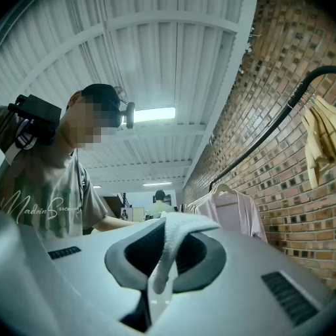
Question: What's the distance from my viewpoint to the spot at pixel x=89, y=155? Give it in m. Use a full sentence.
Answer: The spot at pixel x=89, y=155 has a depth from the camera of 2.3 metres.

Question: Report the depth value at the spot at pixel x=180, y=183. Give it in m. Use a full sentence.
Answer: Looking through the camera, the spot at pixel x=180, y=183 is about 4.0 metres away.

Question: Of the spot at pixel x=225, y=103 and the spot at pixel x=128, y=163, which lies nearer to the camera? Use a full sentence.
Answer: Comparing the spot at pixel x=225, y=103 and the spot at pixel x=128, y=163, the smaller distance from the camera belongs to the spot at pixel x=225, y=103.

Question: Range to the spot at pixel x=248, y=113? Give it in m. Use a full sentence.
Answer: The z-distance from the camera to the spot at pixel x=248, y=113 is 0.7 metres.

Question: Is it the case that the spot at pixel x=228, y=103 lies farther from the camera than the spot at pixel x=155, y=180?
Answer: No

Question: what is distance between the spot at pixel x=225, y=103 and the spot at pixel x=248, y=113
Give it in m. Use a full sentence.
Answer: Measured point to point, the spot at pixel x=225, y=103 and the spot at pixel x=248, y=113 are 0.4 metres apart.

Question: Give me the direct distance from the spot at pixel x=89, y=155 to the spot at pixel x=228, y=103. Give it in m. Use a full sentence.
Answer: The distance from the spot at pixel x=89, y=155 to the spot at pixel x=228, y=103 is 3.2 metres.

